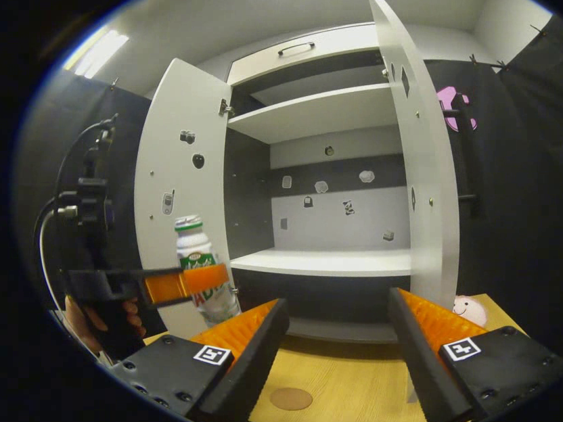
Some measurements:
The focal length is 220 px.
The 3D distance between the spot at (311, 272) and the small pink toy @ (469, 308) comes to 49.2 cm.
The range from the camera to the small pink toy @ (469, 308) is 38.5 cm.
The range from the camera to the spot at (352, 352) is 50.0 cm.
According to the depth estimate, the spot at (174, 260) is 44.8 cm from the camera.
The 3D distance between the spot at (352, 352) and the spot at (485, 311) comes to 43.5 cm.
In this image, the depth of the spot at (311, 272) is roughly 50.3 cm.
